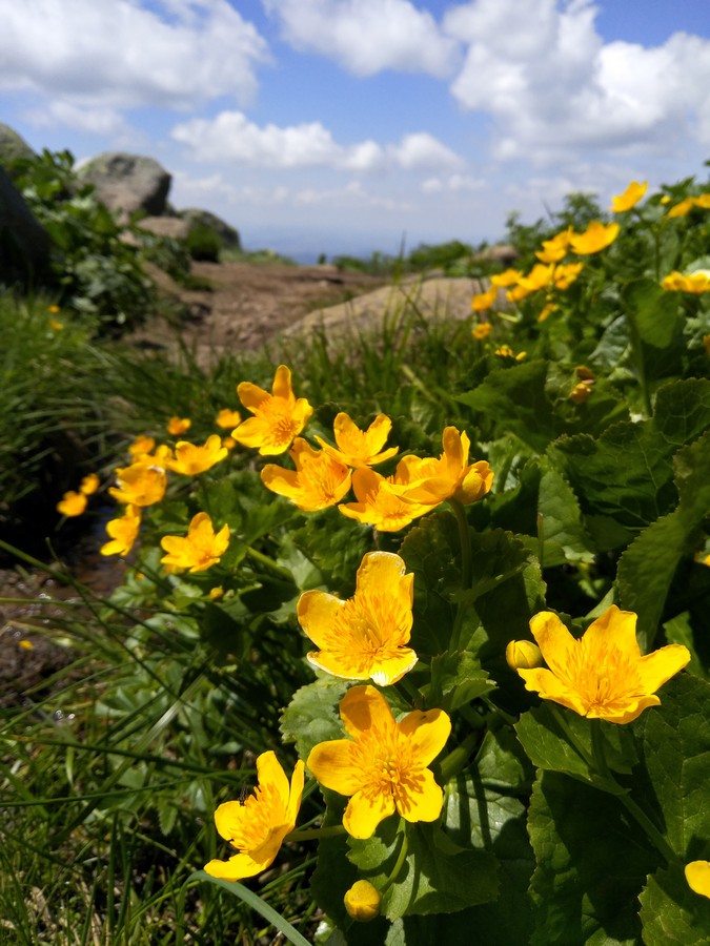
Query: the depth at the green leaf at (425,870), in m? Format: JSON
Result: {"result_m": 0.255}
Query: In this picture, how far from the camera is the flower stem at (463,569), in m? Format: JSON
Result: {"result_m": 0.277}
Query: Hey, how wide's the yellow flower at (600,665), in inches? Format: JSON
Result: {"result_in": 1.5}
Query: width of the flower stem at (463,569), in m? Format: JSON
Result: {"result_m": 0.003}
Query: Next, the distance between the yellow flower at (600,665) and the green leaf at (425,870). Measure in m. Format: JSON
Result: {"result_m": 0.074}
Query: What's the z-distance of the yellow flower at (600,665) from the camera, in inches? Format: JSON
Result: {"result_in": 9.1}
